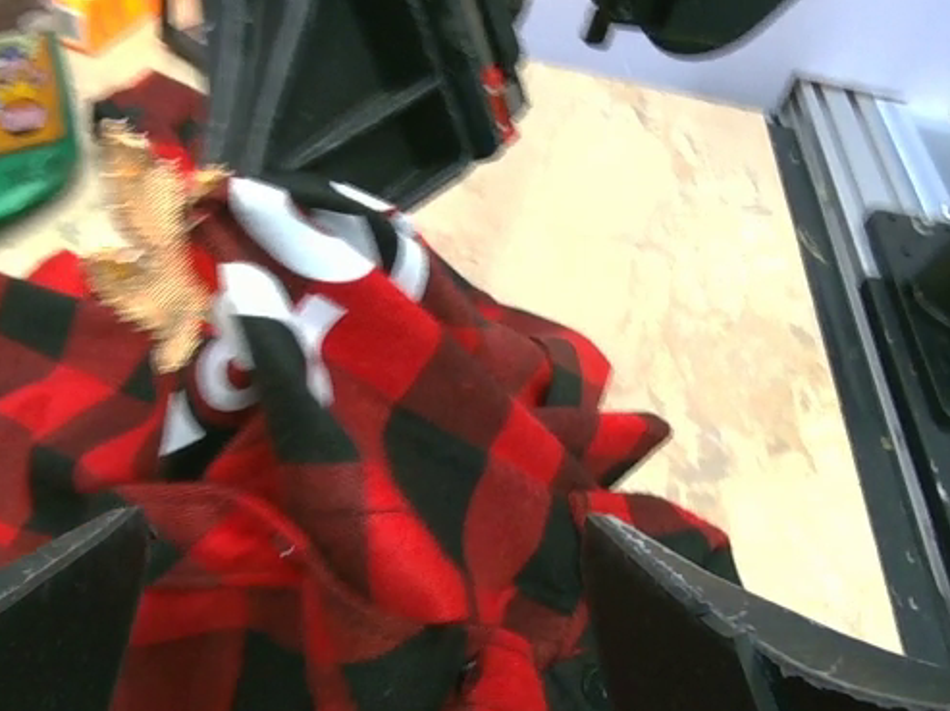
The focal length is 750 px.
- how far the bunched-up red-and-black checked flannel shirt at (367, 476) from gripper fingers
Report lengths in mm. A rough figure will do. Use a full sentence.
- The straight-line distance between the gripper tips and the bunched-up red-and-black checked flannel shirt at (367, 476) is 11 millimeters.
